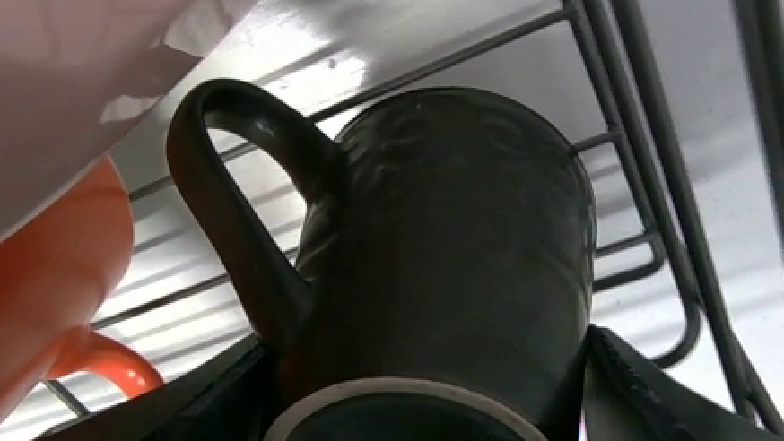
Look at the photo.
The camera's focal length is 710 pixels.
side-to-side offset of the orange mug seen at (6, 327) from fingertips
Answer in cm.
8.7 centimeters to the left
